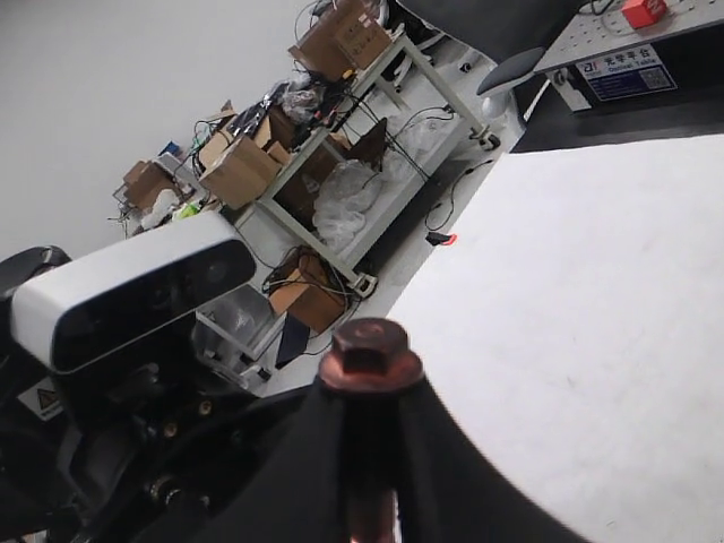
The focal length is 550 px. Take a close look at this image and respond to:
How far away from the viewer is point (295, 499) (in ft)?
0.24

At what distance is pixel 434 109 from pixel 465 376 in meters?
2.27

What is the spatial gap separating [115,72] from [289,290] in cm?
184.0

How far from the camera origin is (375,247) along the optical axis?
2.56 meters

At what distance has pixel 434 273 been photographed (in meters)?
0.72

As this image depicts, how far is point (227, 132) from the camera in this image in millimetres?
2492

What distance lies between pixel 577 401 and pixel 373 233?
77.56 inches

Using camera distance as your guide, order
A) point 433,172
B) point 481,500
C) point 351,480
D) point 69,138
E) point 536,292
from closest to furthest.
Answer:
1. point 481,500
2. point 351,480
3. point 536,292
4. point 433,172
5. point 69,138

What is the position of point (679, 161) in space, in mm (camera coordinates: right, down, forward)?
(305, -84, 546)

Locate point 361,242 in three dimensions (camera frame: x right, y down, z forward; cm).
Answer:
(-2.1, -2.1, 238.1)

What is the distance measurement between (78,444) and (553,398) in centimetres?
36.2

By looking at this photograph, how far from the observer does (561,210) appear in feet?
2.04

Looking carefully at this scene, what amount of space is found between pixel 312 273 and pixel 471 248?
5.599 ft

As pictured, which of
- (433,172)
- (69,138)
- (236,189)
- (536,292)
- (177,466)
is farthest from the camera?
(69,138)

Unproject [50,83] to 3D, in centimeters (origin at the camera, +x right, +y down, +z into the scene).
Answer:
(-177.5, -92.4, 314.6)

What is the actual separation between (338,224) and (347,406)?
7.699 feet

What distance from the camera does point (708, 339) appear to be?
39.6 centimetres

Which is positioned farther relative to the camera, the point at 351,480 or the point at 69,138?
the point at 69,138

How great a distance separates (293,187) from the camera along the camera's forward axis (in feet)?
8.22

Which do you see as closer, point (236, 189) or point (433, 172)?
point (236, 189)

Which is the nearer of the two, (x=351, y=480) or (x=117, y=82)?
(x=351, y=480)

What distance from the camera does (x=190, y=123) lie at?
133.01 inches

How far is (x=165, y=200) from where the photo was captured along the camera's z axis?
9.504 ft
